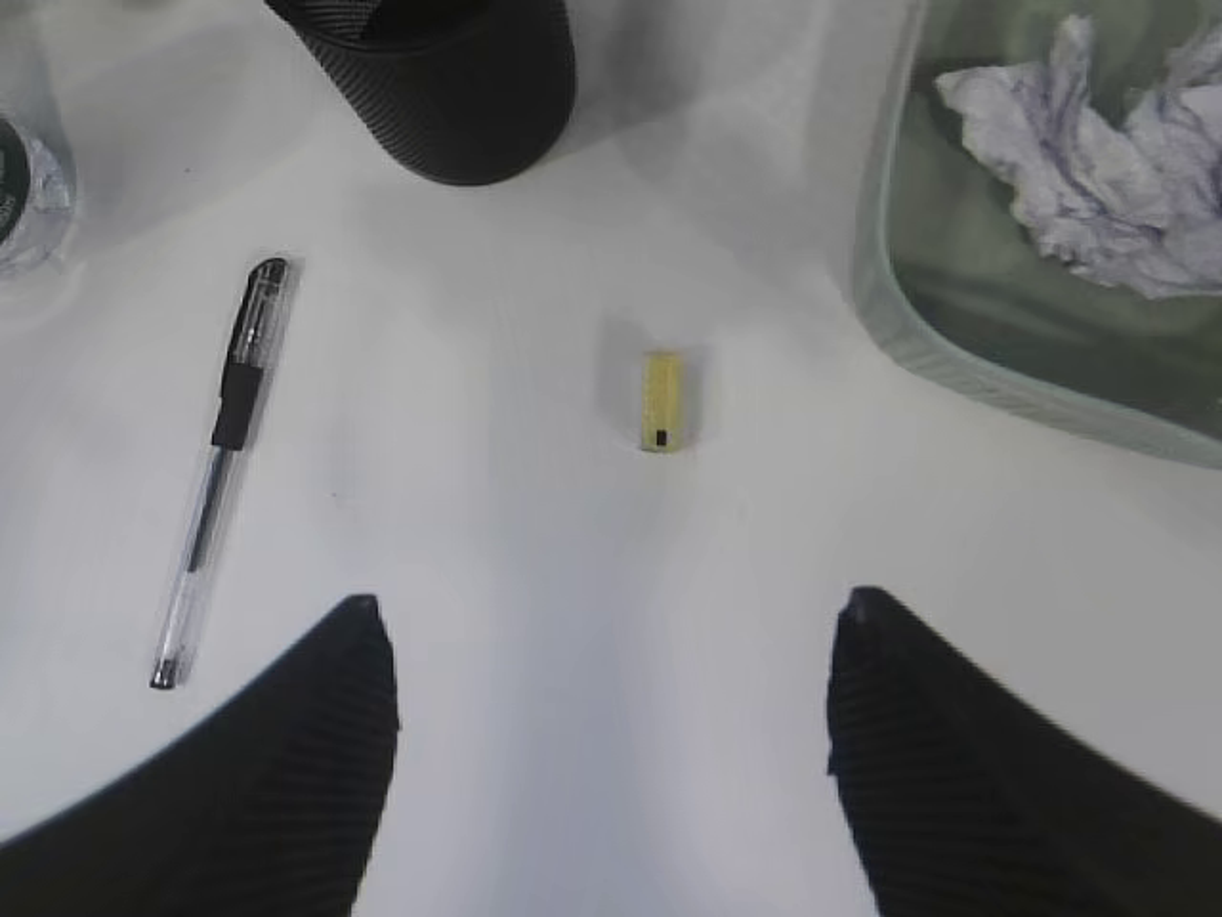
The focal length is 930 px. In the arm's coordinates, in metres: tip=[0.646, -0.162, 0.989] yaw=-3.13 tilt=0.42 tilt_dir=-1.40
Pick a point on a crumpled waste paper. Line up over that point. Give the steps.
Crumpled waste paper: at (1108, 155)
Where the gripper would land: (636, 488)
Offset right in the picture ≈ 0.146 m
Offset up in the picture ≈ 0.104 m
Picture right, in the arm's axes = (cos(yaw), sin(yaw)) = (cos(-3.13), sin(-3.13)) = (-1.000, -0.012)
Picture up, in the arm's axes = (-sin(yaw), cos(yaw)) = (0.012, -1.000)
Move = offset right × picture right + offset up × picture up = 0.146 × (-1.000, -0.012) + 0.104 × (0.012, -1.000) = (-0.145, -0.106) m
Target = tip + move = (0.646, -0.162) + (-0.145, -0.106) = (0.501, -0.268) m
Distance to move = √((-0.145)² + (-0.106)²) = 0.180 m
Lined up before the move (within 0.02 m)? 0.180 ≥ 0.02, so no
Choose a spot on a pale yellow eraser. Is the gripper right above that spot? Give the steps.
Pale yellow eraser: at (663, 400)
Where the gripper would land: (636, 488)
Offset right in the picture ≈ 0.009 m
Offset up in the picture ≈ 0.030 m
Picture right, in the arm's axes = (cos(yaw), sin(yaw)) = (cos(-3.13), sin(-3.13)) = (-1.000, -0.012)
Picture up, in the arm's axes = (-sin(yaw), cos(yaw)) = (0.012, -1.000)
Move = offset right × picture right + offset up × picture up = 0.009 × (-1.000, -0.012) + 0.030 × (0.012, -1.000) = (-0.009, -0.030) m
Target = tip + move = (0.646, -0.162) + (-0.009, -0.030) = (0.637, -0.192) m
Distance to move = √((-0.009)² + (-0.030)²) = 0.031 m
Lined up (within 0.02 m)? 0.031 ≥ 0.02, so no
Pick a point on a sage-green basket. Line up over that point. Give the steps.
Sage-green basket: at (1032, 325)
Where the gripper would land: (636, 488)
Offset right in the picture ≈ 0.134 m
Offset up in the picture ≈ 0.055 m
Picture right, in the arm's axes = (cos(yaw), sin(yaw)) = (cos(-3.13), sin(-3.13)) = (-1.000, -0.012)
Picture up, in the arm's axes = (-sin(yaw), cos(yaw)) = (0.012, -1.000)
Move = offset right × picture right + offset up × picture up = 0.134 × (-1.000, -0.012) + 0.055 × (0.012, -1.000) = (-0.133, -0.057) m
Target = tip + move = (0.646, -0.162) + (-0.133, -0.057) = (0.513, -0.219) m
Distance to move = √((-0.133)² + (-0.057)²) = 0.145 m
Lined up before the move (within 0.02 m)? 0.145 ≥ 0.02, so no
